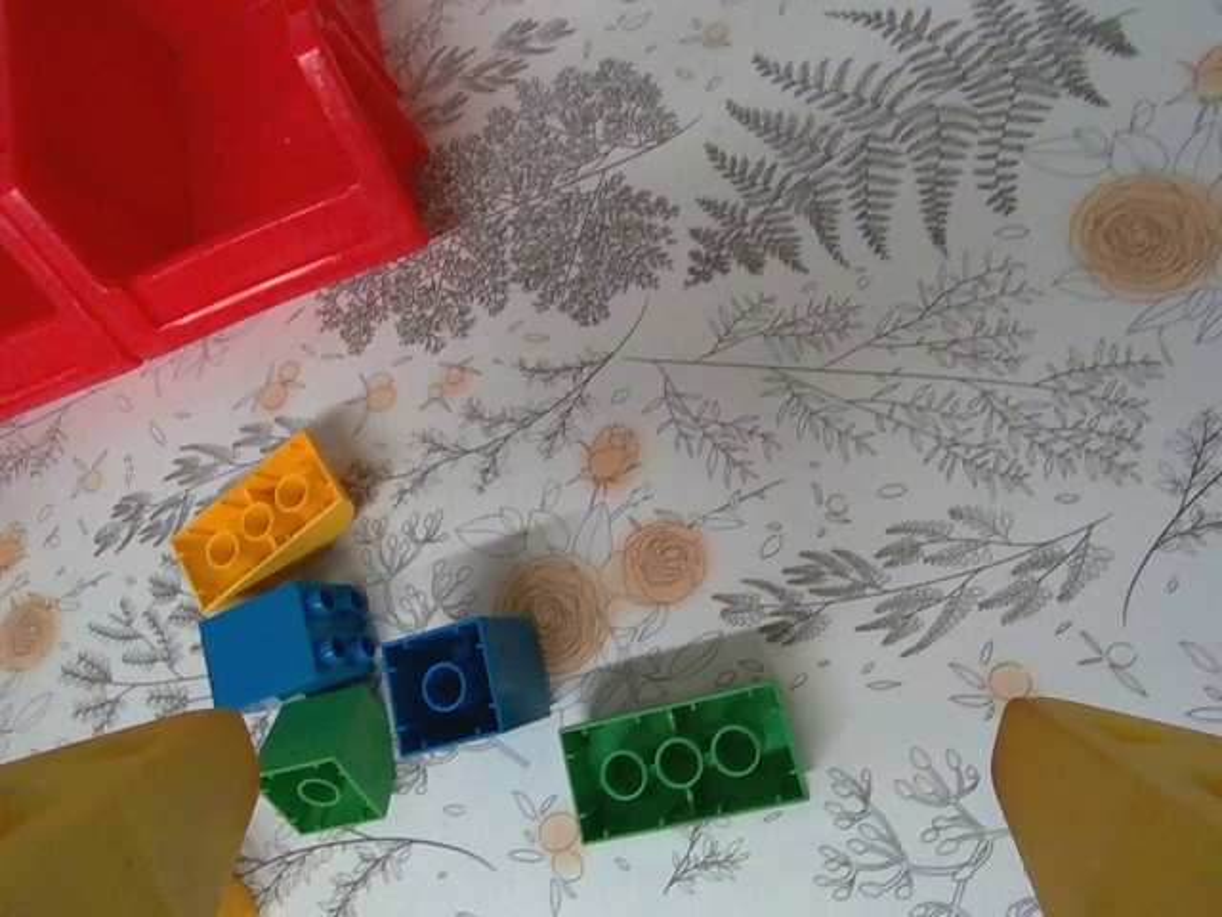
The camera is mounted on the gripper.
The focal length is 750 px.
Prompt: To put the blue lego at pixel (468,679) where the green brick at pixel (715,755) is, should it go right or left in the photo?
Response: right

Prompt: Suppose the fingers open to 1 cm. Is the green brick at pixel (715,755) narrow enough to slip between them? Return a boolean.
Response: false

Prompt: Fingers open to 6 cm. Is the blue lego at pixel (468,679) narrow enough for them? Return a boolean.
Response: true

